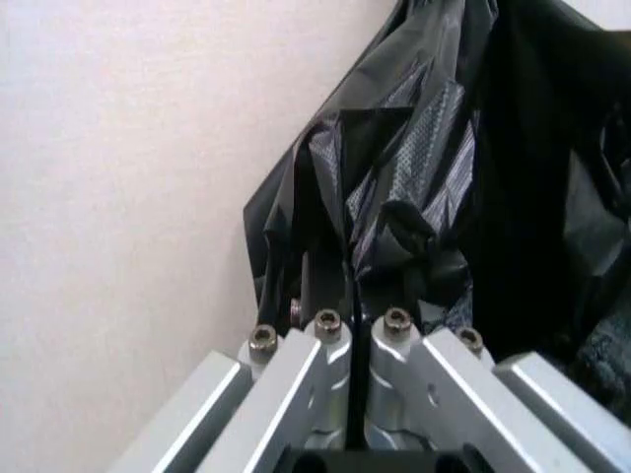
1. Which object, point column 321, row 271 or point column 124, row 21, has more distance to the camera?
point column 124, row 21
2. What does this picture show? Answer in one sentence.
A metal robot gripper is up close to crumpled, shiny black plastic against a pale, plain background.
3. Find the depth of point column 405, row 152. (in millimetres) Just the number.
110
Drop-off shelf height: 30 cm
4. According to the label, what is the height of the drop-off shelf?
The drop-off shelf height is 30 cm.
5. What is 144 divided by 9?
144 divided by 9 is 16.
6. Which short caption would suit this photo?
Gripper meets black plastic
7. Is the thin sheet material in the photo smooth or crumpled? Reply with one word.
Crumpled
